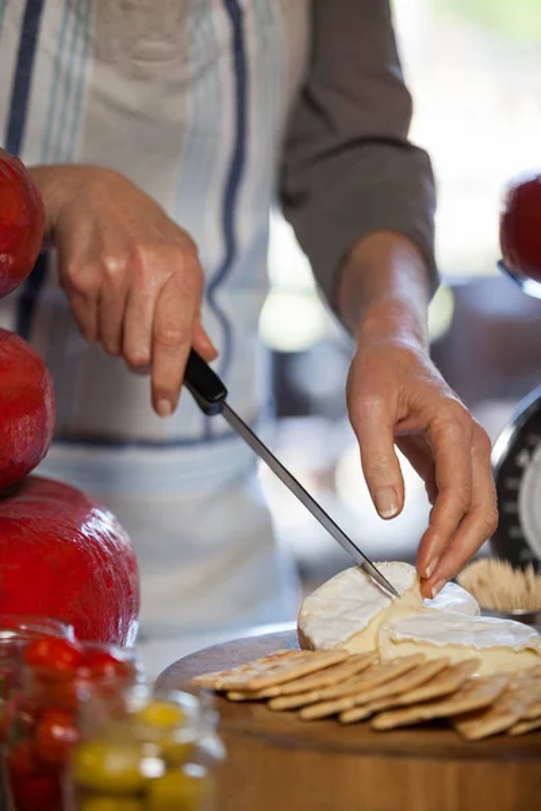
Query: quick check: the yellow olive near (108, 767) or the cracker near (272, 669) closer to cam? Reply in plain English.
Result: Looks like the yellow olive.
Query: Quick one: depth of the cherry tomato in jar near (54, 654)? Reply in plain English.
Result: About 73.1 cm from the camera.
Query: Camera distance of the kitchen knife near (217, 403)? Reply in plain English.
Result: 101.0 cm.
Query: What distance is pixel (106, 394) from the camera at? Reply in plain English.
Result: Estimated at 131.6 cm.
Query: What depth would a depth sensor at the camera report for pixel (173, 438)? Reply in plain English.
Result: It's roughly 132.3 cm from the lens.
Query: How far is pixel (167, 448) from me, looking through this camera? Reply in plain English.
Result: Looks like 132.1 cm.
